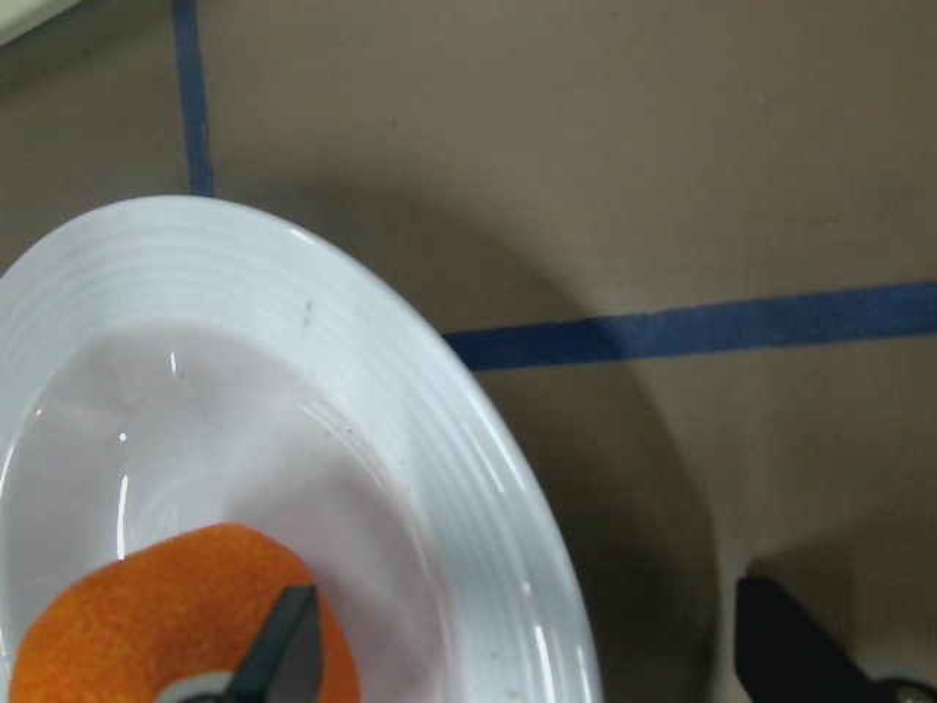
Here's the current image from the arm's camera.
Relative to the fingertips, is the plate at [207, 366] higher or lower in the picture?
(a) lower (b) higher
(b) higher
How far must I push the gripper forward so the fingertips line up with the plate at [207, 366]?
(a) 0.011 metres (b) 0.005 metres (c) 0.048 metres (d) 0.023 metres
(d) 0.023 metres
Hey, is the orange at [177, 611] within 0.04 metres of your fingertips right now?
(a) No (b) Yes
(a) No
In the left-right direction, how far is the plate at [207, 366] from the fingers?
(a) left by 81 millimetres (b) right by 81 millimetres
(a) left by 81 millimetres
